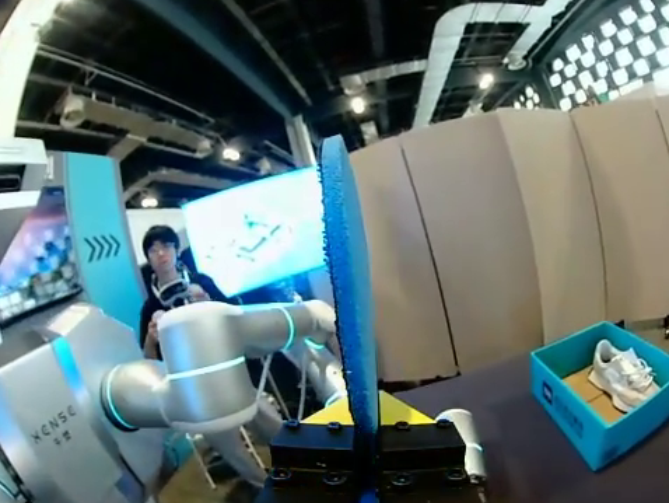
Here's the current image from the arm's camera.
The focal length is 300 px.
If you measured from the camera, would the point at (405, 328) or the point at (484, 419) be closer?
point at (484, 419)
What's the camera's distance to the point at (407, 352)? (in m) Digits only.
2.07
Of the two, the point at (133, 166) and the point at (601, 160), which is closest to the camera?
point at (601, 160)
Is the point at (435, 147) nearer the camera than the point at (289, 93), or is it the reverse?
point at (435, 147)
